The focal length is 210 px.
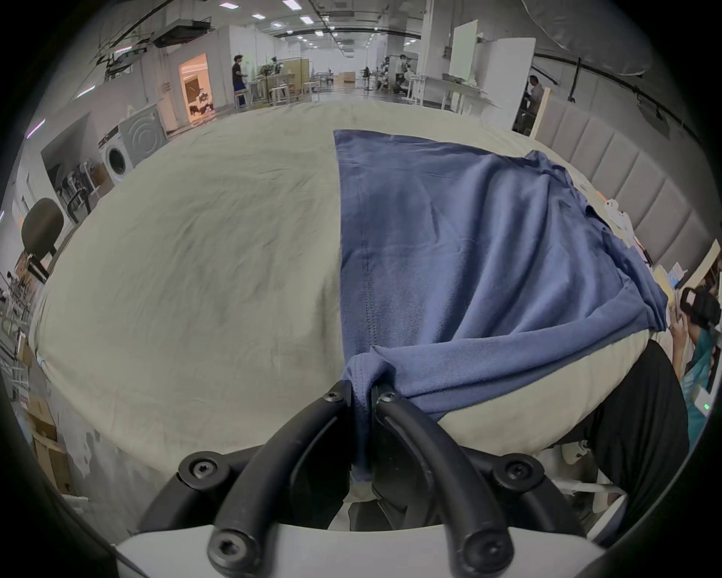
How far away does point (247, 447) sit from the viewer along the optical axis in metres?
0.078

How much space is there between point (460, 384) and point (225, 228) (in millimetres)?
218

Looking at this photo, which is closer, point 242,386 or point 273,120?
point 242,386

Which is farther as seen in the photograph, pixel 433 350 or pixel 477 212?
pixel 477 212

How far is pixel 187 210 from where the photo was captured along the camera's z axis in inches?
7.33

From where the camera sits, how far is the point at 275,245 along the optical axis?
0.503ft

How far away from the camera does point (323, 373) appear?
0.344ft

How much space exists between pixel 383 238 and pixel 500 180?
0.248m

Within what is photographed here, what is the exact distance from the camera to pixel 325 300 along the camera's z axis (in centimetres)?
12.9

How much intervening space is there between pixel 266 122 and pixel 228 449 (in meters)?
0.657

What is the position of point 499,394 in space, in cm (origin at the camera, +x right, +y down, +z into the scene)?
(8.3, 6.3, 10.1)

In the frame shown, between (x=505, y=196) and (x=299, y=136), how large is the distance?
35.2 centimetres

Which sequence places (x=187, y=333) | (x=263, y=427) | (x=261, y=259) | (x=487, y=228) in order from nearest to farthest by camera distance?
1. (x=263, y=427)
2. (x=187, y=333)
3. (x=261, y=259)
4. (x=487, y=228)

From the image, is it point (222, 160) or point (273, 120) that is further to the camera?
point (273, 120)

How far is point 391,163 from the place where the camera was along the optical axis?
239 millimetres

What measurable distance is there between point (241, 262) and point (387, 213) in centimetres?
12.3

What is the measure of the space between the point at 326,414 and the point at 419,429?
0.117 ft

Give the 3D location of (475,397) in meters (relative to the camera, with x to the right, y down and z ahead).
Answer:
(0.065, 0.061, 0.100)

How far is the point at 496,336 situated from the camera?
12.0 cm

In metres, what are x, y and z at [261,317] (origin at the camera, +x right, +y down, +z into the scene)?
(-0.061, 0.017, 0.120)

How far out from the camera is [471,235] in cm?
16.7

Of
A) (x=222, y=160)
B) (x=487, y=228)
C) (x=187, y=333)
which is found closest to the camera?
(x=187, y=333)

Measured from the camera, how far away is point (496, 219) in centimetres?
18.8
